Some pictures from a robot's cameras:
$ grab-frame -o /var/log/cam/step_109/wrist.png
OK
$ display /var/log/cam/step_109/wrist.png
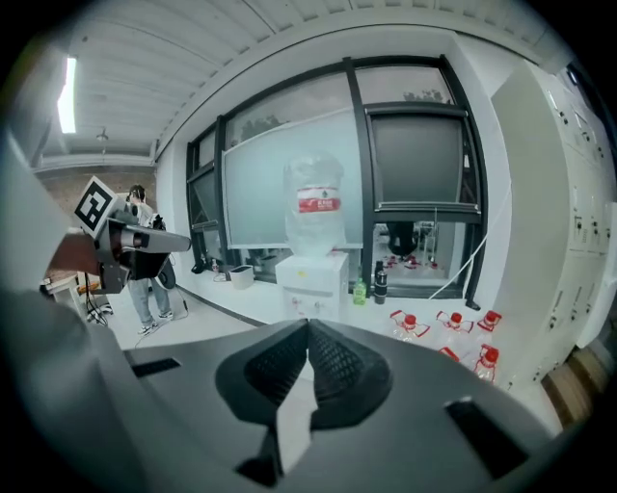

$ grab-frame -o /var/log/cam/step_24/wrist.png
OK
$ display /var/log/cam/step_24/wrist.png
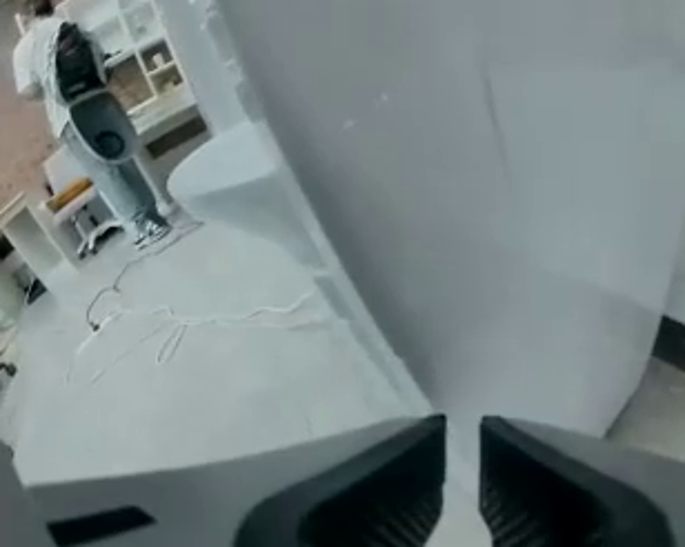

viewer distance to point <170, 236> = 1.93 m
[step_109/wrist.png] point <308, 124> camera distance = 1.09 m
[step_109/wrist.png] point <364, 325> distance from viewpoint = 0.83 m
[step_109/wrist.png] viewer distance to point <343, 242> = 0.66 m
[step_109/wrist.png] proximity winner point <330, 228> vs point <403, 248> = Point <330, 228>
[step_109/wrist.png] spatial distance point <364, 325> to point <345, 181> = 1.07 m
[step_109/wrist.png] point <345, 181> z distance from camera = 1.09 m
